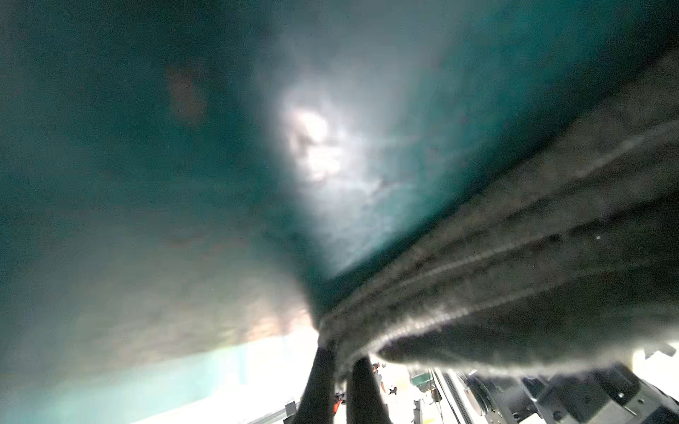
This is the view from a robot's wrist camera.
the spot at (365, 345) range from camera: 73 millimetres
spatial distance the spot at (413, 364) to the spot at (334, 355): 30 millimetres
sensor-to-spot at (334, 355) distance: 78 millimetres
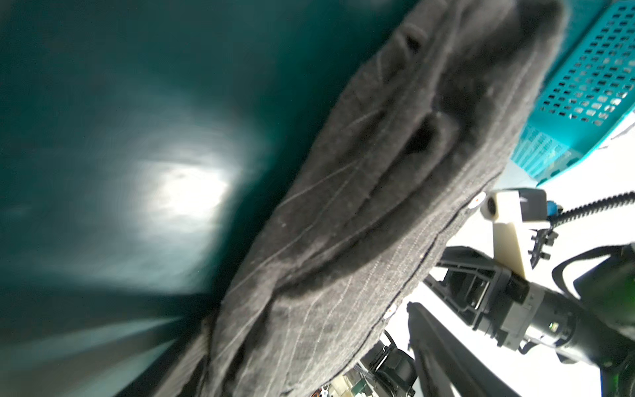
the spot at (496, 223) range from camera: 248 millimetres
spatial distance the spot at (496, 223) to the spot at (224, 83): 306 millimetres
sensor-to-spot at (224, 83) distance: 41 millimetres
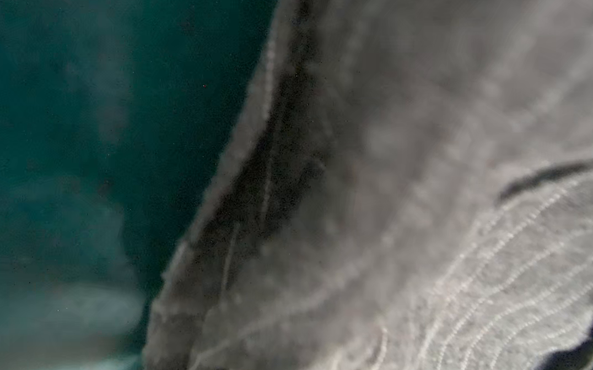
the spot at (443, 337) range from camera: 102 millimetres
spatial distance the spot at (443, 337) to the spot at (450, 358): 12 millimetres
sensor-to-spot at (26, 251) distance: 53 millimetres
